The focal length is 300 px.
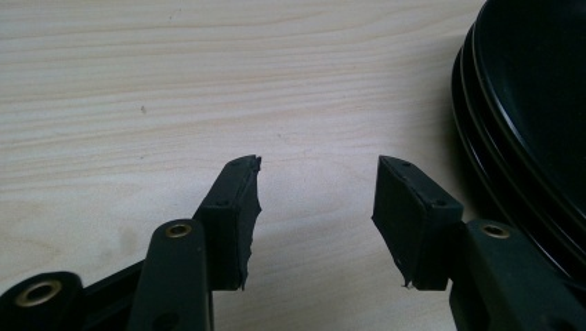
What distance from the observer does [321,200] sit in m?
0.138

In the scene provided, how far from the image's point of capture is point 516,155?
0.113 meters

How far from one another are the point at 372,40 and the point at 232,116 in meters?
0.115

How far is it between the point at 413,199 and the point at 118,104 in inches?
5.90

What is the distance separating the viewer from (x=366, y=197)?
0.142 meters

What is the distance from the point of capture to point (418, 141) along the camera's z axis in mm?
163

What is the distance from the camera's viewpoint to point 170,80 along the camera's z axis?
0.547 ft

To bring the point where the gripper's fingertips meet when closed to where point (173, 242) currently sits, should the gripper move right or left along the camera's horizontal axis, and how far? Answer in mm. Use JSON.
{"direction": "left", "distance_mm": 36}

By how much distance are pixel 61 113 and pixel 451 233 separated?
176 millimetres

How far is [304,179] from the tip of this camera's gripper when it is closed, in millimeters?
30

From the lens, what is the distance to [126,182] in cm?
13.3

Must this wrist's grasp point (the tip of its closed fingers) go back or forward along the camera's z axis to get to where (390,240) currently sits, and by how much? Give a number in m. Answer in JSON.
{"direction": "back", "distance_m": 0.023}

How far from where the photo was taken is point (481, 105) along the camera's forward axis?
128mm

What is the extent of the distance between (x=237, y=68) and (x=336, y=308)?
0.138 metres

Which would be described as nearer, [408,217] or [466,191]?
[408,217]

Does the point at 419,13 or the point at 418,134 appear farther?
the point at 419,13

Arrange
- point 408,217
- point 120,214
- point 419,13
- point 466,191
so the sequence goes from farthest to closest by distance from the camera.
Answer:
point 419,13
point 466,191
point 120,214
point 408,217

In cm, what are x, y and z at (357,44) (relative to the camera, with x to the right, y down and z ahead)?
(4.3, -8.1, 20.1)

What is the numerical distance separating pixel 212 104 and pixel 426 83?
13.1 cm

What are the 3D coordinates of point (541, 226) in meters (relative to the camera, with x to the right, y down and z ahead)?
(0.090, 0.022, 0.108)

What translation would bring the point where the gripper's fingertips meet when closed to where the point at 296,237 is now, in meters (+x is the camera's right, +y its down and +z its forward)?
(-0.008, 0.023, 0.015)

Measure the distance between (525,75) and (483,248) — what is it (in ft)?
0.383

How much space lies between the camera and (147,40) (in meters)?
0.181

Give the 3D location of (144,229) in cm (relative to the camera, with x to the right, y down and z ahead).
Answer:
(-6.1, 2.6, 12.3)

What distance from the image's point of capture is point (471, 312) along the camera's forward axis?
6.4cm

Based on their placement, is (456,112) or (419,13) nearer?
(456,112)

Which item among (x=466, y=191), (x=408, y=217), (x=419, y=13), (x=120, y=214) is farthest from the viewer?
(x=419, y=13)
